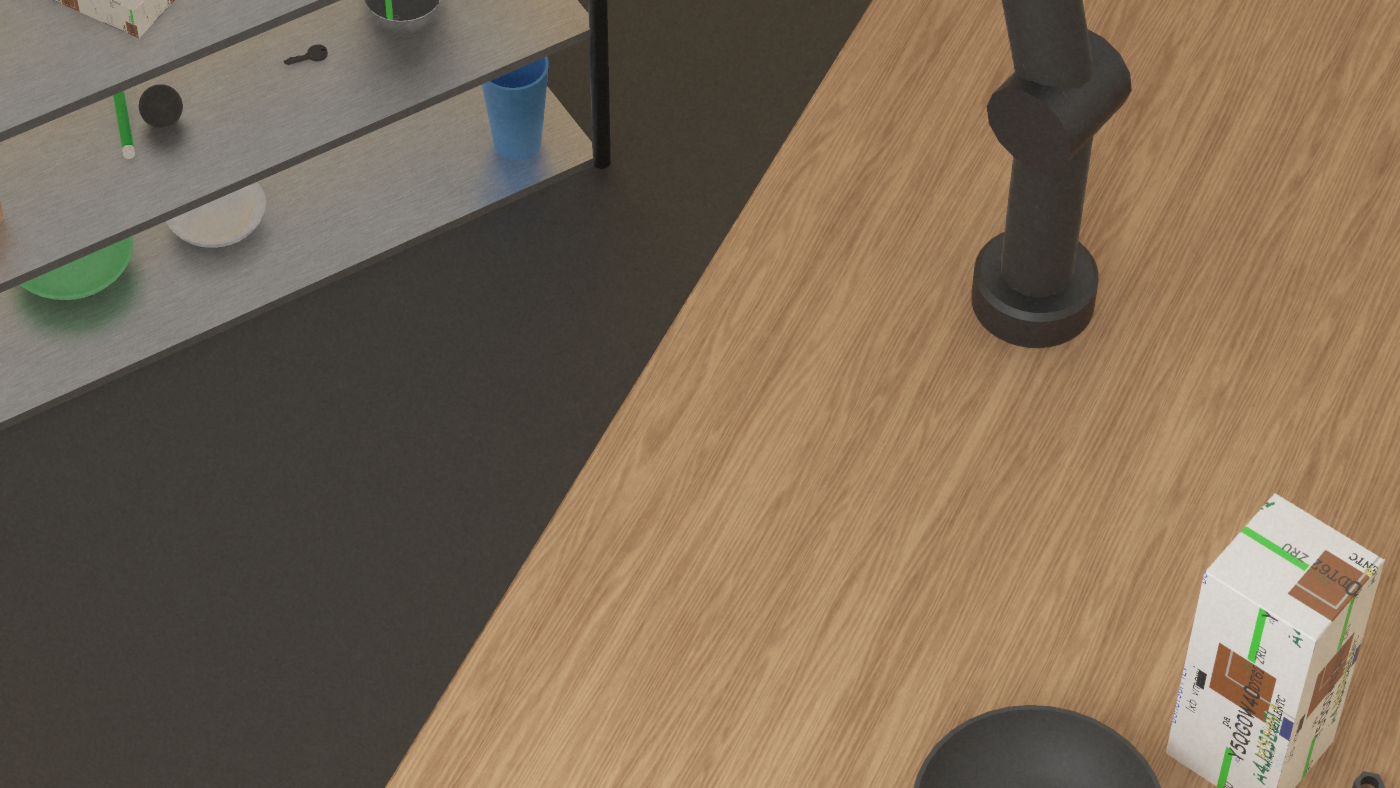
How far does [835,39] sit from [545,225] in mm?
379

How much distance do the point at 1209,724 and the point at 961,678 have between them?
162 mm

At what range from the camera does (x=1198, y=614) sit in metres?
1.907

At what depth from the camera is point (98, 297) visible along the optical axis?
3.212 metres

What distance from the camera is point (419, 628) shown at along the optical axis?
299.7cm

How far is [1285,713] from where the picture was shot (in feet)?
6.275

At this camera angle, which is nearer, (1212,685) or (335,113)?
(1212,685)

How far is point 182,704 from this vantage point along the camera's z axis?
2.947 meters

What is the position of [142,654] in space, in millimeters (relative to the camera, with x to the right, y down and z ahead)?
(-487, 228, 2978)

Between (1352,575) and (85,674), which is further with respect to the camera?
(85,674)

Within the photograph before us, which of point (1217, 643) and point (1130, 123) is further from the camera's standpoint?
point (1130, 123)

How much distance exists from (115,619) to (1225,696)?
133.6 cm

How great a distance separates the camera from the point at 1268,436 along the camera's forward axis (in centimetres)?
217.1

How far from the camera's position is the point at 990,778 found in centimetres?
200.2

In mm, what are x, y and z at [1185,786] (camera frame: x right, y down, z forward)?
(286, 232, 2011)

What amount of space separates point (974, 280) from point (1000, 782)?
1.206ft

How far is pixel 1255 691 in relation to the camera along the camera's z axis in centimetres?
191.9
